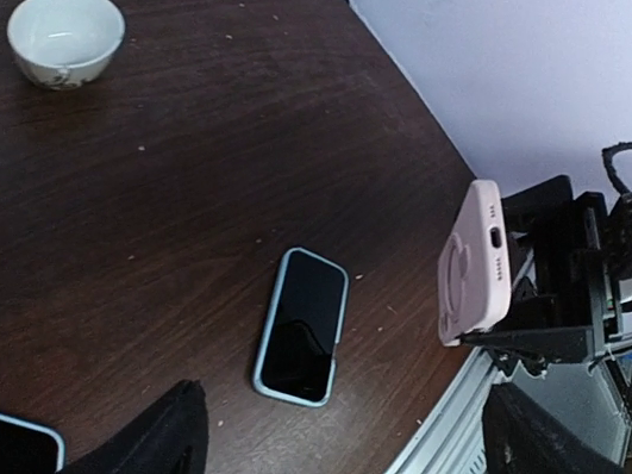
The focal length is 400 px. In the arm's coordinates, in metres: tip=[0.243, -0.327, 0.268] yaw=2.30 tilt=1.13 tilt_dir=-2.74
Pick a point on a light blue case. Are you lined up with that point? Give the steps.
Light blue case: pixel (258, 385)
Spot straight below the gripper: (168, 416)
Offset right in the picture ≈ 0.075 m
Offset up in the picture ≈ 0.039 m
Picture right, in the arm's axes = (cos(yaw), sin(yaw)) = (cos(2.30), sin(2.30)) = (-0.666, 0.746)
Picture up, in the arm's axes = (-sin(yaw), cos(yaw)) = (-0.746, -0.666)
Move = offset right × picture right + offset up × picture up = 0.075 × (-0.666, 0.746) + 0.039 × (-0.746, -0.666) = (-0.079, 0.030) m
Goal = tip + move = (0.243, -0.327) + (-0.079, 0.030) = (0.164, -0.297) m
Length of the move = √((-0.079)² + 0.030²) = 0.085 m
Lined up (within 0.02 m)? 0.085 ≥ 0.02, so no
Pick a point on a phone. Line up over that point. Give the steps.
Phone: pixel (306, 310)
Spot straight below the gripper: (168, 416)
Offset right in the picture ≈ 0.117 m
Offset up in the picture ≈ 0.118 m
Picture right, in the arm's axes = (cos(yaw), sin(yaw)) = (cos(2.30), sin(2.30)) = (-0.666, 0.746)
Picture up, in the arm's axes = (-sin(yaw), cos(yaw)) = (-0.746, -0.666)
Move = offset right × picture right + offset up × picture up = 0.117 × (-0.666, 0.746) + 0.118 × (-0.746, -0.666) = (-0.166, 0.009) m
Goal = tip + move = (0.243, -0.327) + (-0.166, 0.009) = (0.077, -0.318) m
Length of the move = √((-0.166)² + 0.009²) = 0.166 m
Lined up to begin with (within 0.02 m)? 0.166 ≥ 0.02, so no
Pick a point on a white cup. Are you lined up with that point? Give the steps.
White cup: pixel (66, 30)
Spot straight below the gripper: (168, 416)
Offset right in the picture ≈ -0.210 m
Offset up in the picture ≈ 0.320 m
Picture right, in the arm's axes = (cos(yaw), sin(yaw)) = (cos(2.30), sin(2.30)) = (-0.666, 0.746)
Picture up, in the arm's axes = (-sin(yaw), cos(yaw)) = (-0.746, -0.666)
Move = offset right × picture right + offset up × picture up = -0.210 × (-0.666, 0.746) + 0.320 × (-0.746, -0.666) = (-0.099, -0.370) m
Goal = tip + move = (0.243, -0.327) + (-0.099, -0.370) = (0.144, -0.697) m
Length of the move = √((-0.099)² + (-0.370)²) = 0.383 m
Lined up (within 0.02 m)? 0.383 ≥ 0.02, so no
